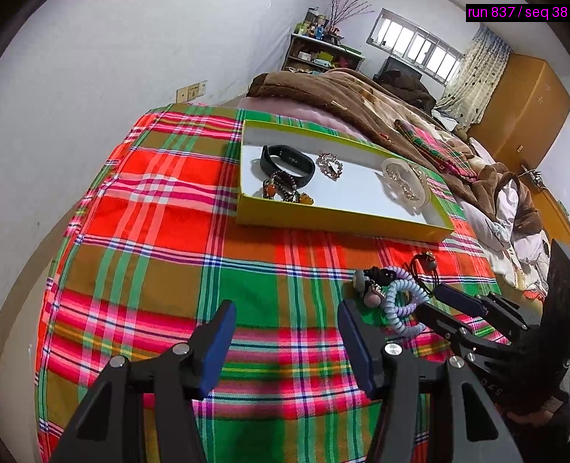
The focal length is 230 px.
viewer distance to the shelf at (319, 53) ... 1803 mm
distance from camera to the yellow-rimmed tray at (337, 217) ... 200 mm
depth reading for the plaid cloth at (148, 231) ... 164 mm
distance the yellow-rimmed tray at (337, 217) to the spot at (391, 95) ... 1827 mm
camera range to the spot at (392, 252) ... 227 mm
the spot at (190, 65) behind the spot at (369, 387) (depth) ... 790 mm
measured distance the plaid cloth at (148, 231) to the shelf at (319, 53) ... 2499 mm
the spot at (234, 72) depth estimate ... 1247 mm
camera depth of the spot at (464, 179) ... 688 mm
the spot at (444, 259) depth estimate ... 249 mm
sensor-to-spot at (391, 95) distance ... 1437 mm
